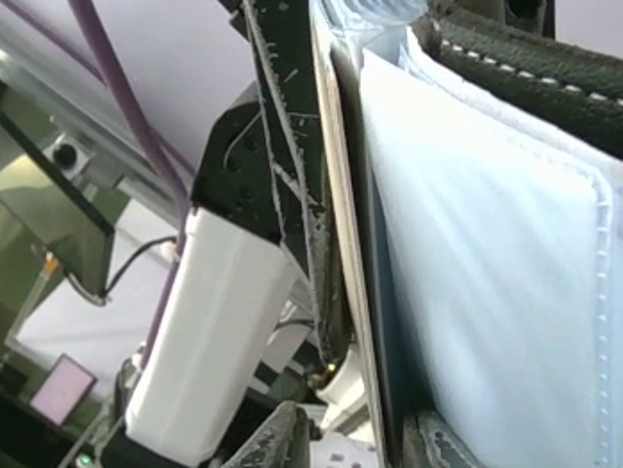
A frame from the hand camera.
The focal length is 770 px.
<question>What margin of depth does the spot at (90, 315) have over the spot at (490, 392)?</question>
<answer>364.4 centimeters</answer>
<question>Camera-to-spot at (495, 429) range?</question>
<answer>11.2 centimeters</answer>
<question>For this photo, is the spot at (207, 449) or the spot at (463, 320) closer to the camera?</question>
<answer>the spot at (463, 320)</answer>
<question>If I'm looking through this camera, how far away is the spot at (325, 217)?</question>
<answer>17.0 centimeters</answer>
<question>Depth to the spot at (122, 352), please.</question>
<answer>376.7 centimeters</answer>
